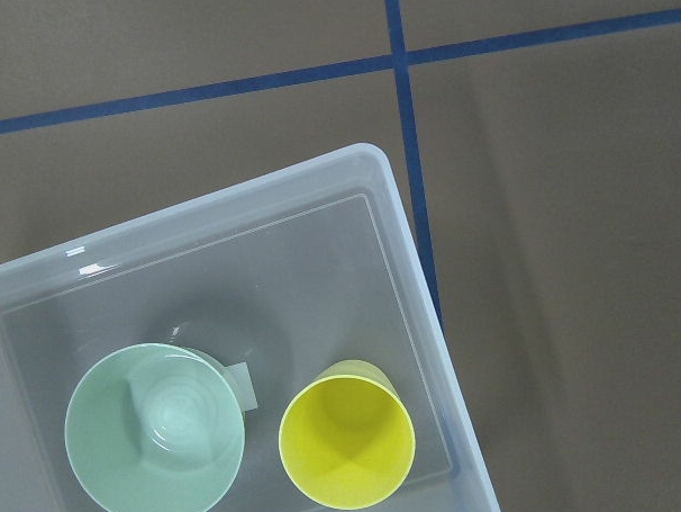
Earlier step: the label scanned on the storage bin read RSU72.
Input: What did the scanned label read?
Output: RSU72
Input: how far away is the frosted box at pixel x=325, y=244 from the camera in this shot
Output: 37.3 cm
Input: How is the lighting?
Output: Dim but clear enough
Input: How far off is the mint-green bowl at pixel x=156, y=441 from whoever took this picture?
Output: 37.9 cm
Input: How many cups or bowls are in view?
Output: There are two.
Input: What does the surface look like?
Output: Brown with blue lines
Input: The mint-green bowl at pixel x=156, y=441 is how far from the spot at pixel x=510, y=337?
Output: 26.5 cm
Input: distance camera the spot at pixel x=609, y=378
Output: 36.4 cm
